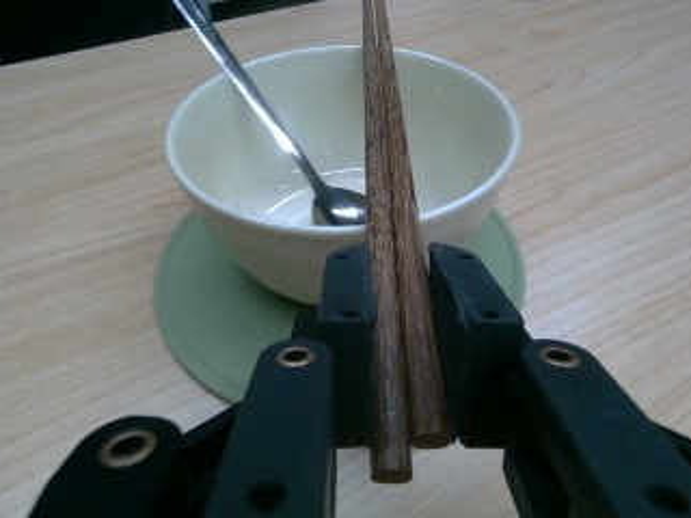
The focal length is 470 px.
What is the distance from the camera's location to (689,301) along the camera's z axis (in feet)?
0.627

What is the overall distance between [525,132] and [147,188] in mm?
221

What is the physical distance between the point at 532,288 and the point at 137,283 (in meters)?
0.171

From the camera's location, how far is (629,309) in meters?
0.189

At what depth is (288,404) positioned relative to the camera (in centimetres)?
6.1

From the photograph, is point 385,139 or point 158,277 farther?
point 158,277

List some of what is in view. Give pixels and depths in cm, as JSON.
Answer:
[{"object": "green round coaster", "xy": [201, 314], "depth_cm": 18.9}, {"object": "metal spoon", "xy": [251, 98], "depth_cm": 18.9}, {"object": "cream bowl", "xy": [251, 229], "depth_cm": 13.0}]

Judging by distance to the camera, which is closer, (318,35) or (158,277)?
(158,277)

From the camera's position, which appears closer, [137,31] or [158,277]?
[158,277]

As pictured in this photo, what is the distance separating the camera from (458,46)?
14.63 inches

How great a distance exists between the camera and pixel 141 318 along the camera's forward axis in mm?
194

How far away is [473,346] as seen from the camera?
74 millimetres

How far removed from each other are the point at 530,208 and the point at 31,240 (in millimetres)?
246

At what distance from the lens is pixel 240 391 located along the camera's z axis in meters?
0.165

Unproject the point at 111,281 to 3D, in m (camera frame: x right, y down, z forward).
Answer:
(-0.103, 0.010, 0.208)

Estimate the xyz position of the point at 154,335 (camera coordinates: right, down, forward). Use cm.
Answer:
(-7.6, 3.1, 18.7)

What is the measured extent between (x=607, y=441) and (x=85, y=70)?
0.417 metres

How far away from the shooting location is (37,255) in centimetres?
22.1
